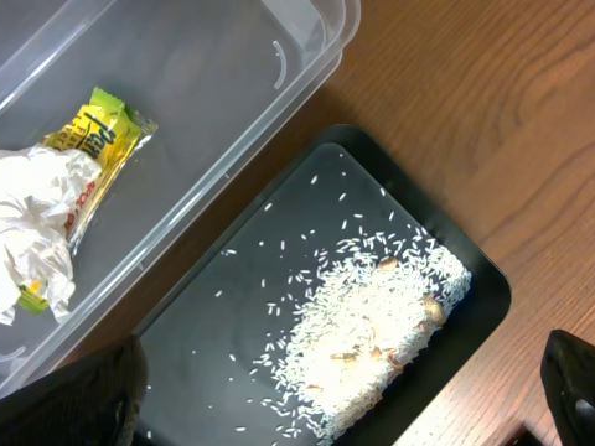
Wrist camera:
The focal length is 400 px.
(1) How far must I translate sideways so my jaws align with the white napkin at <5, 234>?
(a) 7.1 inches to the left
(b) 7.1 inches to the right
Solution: (a) 7.1 inches to the left
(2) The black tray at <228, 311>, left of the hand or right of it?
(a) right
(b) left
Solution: (b) left
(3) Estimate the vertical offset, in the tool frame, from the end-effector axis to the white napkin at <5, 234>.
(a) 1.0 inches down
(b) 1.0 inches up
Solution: (a) 1.0 inches down
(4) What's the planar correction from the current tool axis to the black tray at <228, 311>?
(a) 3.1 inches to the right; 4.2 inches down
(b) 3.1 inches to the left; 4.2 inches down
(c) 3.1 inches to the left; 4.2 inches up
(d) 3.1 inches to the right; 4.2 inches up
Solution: (b) 3.1 inches to the left; 4.2 inches down
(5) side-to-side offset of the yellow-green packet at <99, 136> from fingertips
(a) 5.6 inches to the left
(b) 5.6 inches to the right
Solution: (a) 5.6 inches to the left
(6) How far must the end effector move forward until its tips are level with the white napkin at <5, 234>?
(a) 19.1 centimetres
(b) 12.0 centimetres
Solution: (b) 12.0 centimetres
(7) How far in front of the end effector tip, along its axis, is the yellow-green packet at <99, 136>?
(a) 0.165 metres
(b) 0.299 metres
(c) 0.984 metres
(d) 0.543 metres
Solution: (a) 0.165 metres
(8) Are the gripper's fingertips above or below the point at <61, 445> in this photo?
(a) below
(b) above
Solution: (b) above
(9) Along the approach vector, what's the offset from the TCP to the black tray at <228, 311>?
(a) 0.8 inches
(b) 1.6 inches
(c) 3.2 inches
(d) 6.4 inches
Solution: (d) 6.4 inches
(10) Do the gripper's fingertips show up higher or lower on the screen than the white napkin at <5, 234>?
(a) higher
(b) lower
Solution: (b) lower
